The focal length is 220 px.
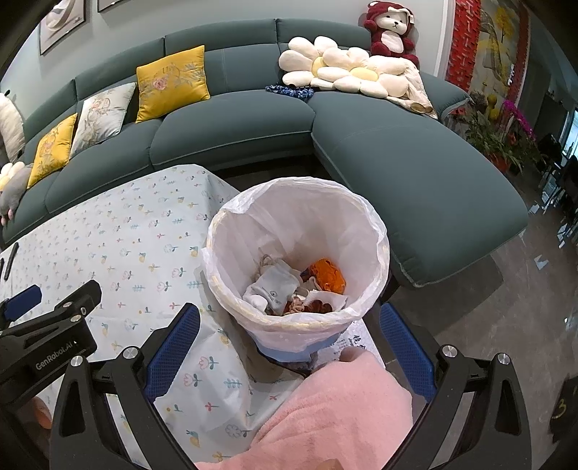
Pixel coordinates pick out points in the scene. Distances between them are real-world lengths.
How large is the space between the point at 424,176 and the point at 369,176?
165 millimetres

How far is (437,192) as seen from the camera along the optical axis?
497 millimetres

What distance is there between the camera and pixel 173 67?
2.614ft

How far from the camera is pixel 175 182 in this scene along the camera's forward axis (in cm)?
42.9

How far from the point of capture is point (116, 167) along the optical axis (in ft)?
2.263

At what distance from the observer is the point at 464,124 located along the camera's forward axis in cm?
116.6

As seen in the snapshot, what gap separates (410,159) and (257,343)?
0.630 m

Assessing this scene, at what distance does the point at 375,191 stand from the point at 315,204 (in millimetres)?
238

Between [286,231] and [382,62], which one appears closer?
[286,231]

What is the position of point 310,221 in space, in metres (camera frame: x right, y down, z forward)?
(0.039, -0.041, 0.431)

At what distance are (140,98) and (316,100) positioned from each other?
0.962m

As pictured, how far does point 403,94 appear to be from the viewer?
89.4 centimetres

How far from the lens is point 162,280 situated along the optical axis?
28.4 centimetres

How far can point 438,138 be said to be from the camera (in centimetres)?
67.4

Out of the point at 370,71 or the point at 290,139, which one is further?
the point at 370,71

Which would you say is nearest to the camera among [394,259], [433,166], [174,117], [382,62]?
[394,259]

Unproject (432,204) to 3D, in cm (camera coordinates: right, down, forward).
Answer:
(35.6, -9.6, 47.6)

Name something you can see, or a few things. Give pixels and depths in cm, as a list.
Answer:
- orange scrap [327, 277]: 45.0 cm
- grey drawstring pouch [276, 287]: 42.0 cm
- pink sleeve [336, 409]: 14.8 cm
- trash bin [300, 325]: 22.5 cm
